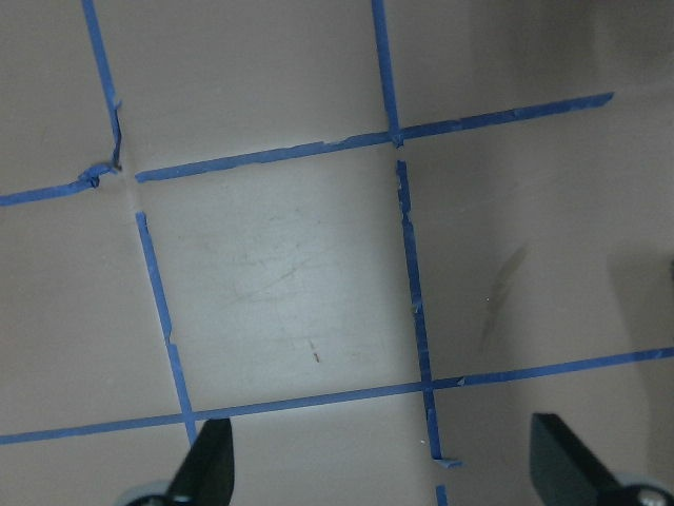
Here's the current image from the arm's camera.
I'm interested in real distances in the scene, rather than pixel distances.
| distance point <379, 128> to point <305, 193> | 0.09 m. |
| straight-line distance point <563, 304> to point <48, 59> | 0.51 m. |
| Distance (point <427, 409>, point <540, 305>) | 0.15 m. |
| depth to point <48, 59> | 0.42 m. |
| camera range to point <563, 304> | 0.45 m. |
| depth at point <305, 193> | 0.44 m. |
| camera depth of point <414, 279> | 0.45 m. |
